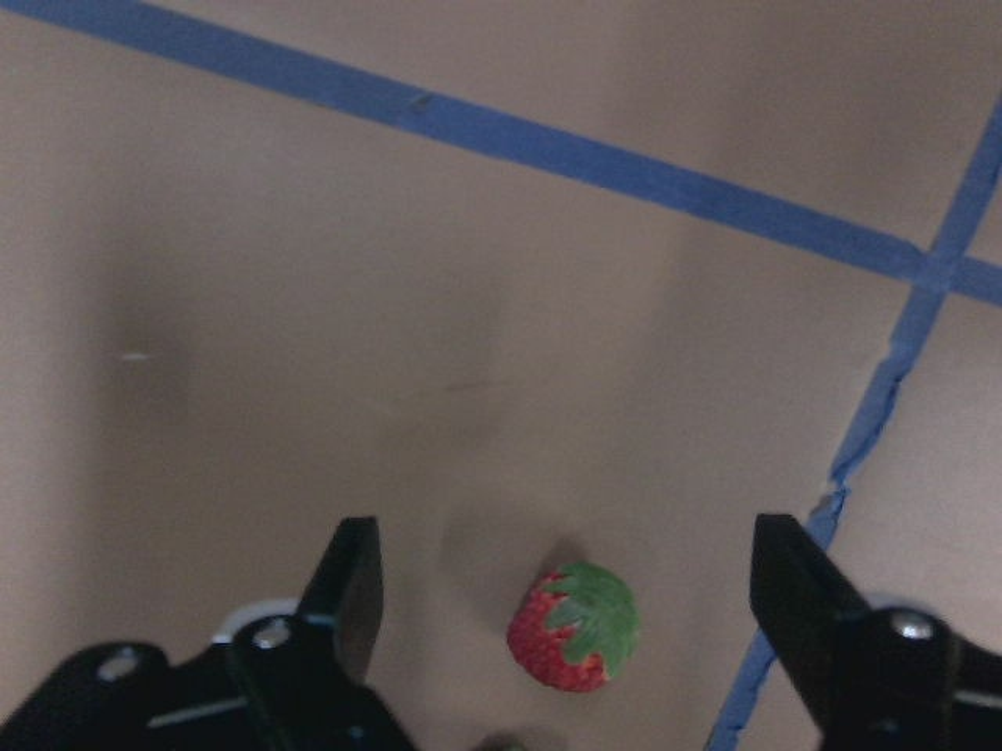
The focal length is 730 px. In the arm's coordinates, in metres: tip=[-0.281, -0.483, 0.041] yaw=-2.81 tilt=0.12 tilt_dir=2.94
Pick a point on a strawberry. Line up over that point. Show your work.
Strawberry: at (572, 632)
Spot straight below the gripper: (545, 480)
Error right in the picture ≈ 0.003 m
Error up in the picture ≈ -0.033 m
Picture right, in the arm's axes = (cos(yaw), sin(yaw)) = (cos(-2.81), sin(-2.81)) = (-0.946, -0.326)
Picture up, in the arm's axes = (-sin(yaw), cos(yaw)) = (0.326, -0.946)
Move = error right × picture right + error up × picture up = 0.003 × (-0.946, -0.326) + (-0.033) × (0.326, -0.946) = (-0.014, 0.030) m
Goal = tip + move = (-0.281, -0.483) + (-0.014, 0.030) = (-0.295, -0.453) m
Distance to move = √((-0.014)² + 0.030²) = 0.033 m
Lined up before the move (within 0.02 m)? 0.033 ≥ 0.02, so no
